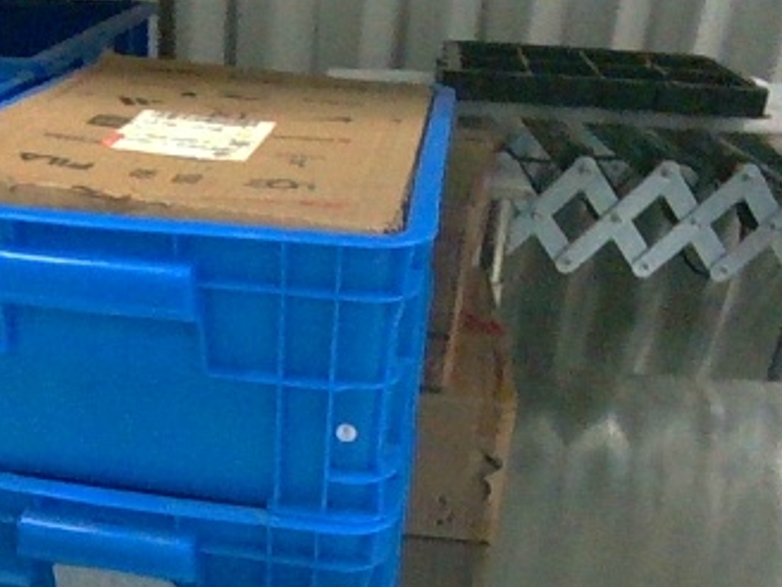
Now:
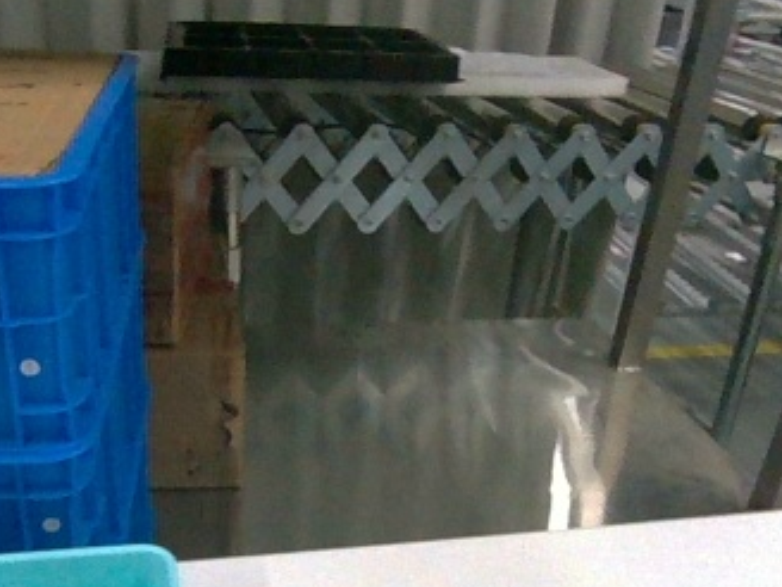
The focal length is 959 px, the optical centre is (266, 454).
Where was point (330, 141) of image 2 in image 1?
[611, 176]
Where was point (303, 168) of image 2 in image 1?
[580, 203]
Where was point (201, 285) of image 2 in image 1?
[470, 324]
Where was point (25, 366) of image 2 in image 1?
[341, 431]
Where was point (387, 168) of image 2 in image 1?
[673, 209]
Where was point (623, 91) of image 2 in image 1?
out of view
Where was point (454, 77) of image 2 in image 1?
[758, 113]
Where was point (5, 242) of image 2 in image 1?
[345, 301]
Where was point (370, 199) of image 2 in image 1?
[649, 241]
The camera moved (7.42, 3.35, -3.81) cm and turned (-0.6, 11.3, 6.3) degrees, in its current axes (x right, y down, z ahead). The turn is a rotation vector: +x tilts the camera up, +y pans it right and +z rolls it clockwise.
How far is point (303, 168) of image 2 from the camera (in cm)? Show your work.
Same point in image 1: (580, 203)
Lens distortion: small
With the camera's turn undone = (580, 203) rotated by (0.6, -11.3, -6.3) degrees = (353, 181)
Shift in x = 353 - 303 = 50 px
Pixels from centre = 353 - 266 = 87 px
Depth = (focal length * move right - pixels from centre * move ahead) / shift = (959 * 7.42 - 87 * (-3.81)) / 50 = (7115.78 - (-331.47)) / 50 = 7447.25 / 50 = 148.9 cm
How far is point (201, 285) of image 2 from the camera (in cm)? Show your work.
Same point in image 1: (470, 324)
Lens distortion: small
With the camera's turn undone = (470, 324) rotated by (0.6, -11.3, -6.3) degrees = (263, 306)
Shift in x = 263 - 201 = 62 px
Pixels from centre = 263 - 266 = -3 px
Depth = (focal length * move right - pixels from centre * move ahead) / shift = (959 * 7.42 - (-3) * (-3.81)) / 62 = (7115.78 - 11.43) / 62 = 7104.35 / 62 = 114.6 cm
